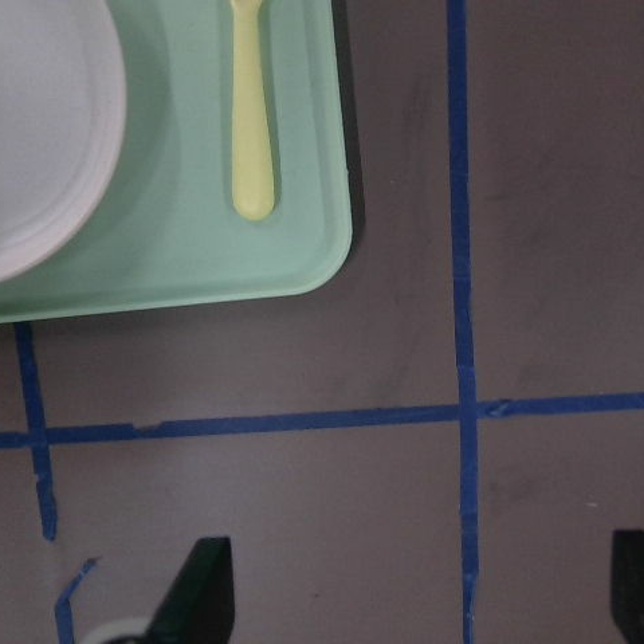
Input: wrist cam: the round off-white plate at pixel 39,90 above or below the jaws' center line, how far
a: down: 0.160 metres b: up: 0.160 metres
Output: b
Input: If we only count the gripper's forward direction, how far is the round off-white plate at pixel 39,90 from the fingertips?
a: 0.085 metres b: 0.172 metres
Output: b
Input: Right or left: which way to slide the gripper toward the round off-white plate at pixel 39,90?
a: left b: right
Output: a
